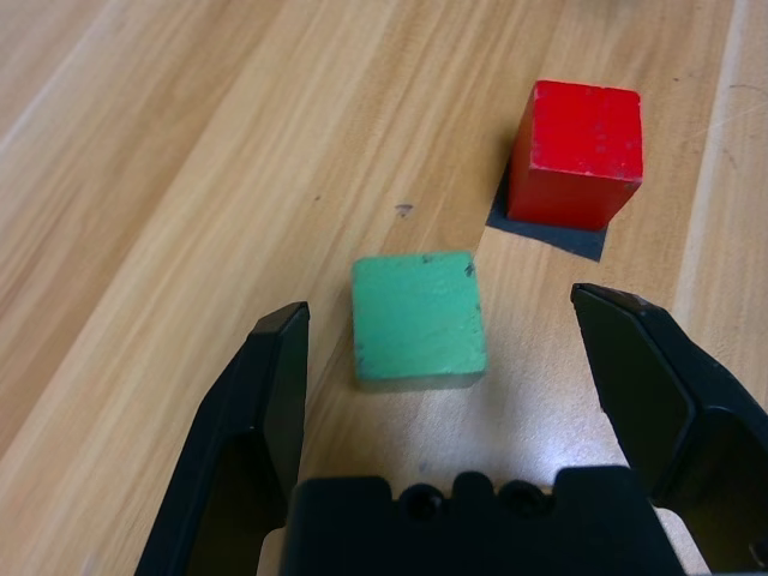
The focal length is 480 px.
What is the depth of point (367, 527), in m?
0.06
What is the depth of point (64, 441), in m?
0.17
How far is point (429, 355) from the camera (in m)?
0.15
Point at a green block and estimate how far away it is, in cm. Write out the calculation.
Location: (418, 319)
Opposite edges: (353, 324), (482, 318)
Size in pixels = sqrt((482 - 353)^2 + (324 - 318)^2) = 129 px
Actual size: about 4.2 cm
Distance = focal length * actual size / size in pixels = 480 * 4.2 / 129 = 15.6 cm
